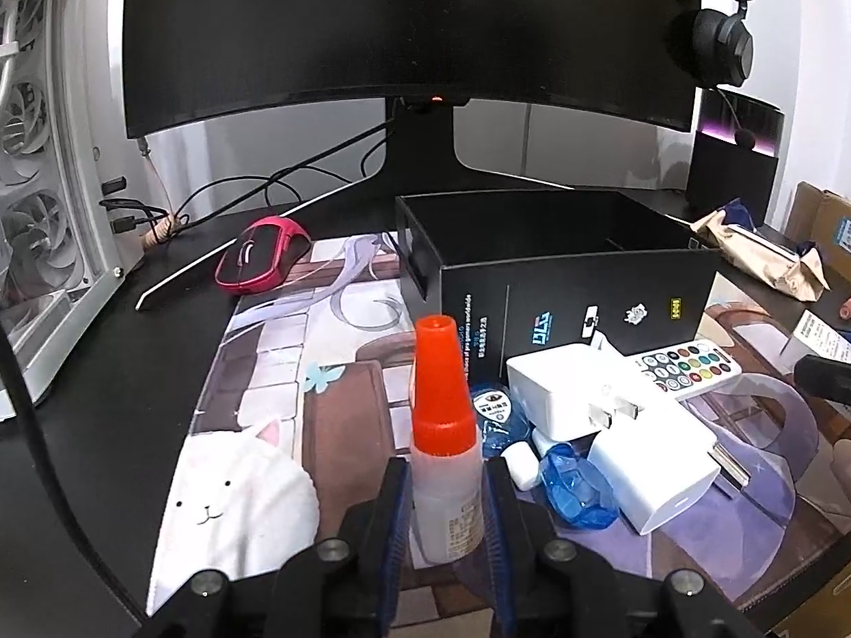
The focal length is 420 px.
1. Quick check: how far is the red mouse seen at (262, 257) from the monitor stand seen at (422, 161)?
0.282m
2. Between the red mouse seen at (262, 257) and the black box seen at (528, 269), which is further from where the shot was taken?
The red mouse
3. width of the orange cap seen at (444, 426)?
0.013m
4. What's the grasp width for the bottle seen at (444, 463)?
0.018m
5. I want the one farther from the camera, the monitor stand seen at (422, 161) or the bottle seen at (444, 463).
The monitor stand
